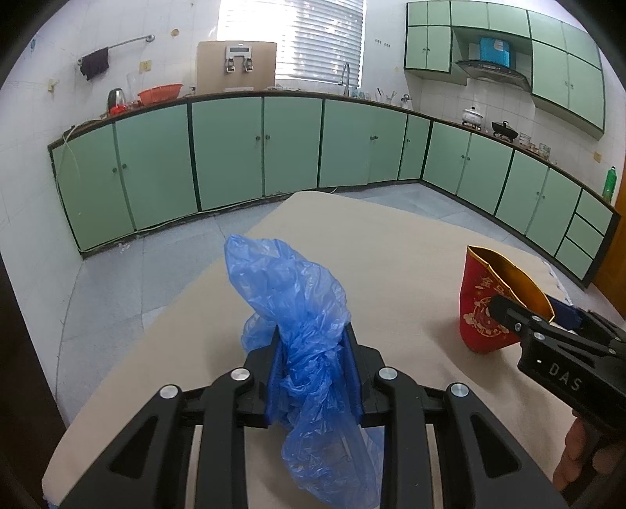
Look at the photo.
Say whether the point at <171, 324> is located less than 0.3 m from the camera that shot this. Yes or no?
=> Yes.
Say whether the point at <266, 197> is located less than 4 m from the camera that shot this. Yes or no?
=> Yes.
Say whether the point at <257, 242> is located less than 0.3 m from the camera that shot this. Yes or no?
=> Yes.
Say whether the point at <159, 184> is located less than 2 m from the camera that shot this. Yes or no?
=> Yes.
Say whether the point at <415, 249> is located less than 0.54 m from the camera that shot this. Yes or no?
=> Yes.
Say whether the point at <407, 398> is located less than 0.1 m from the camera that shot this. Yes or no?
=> Yes.
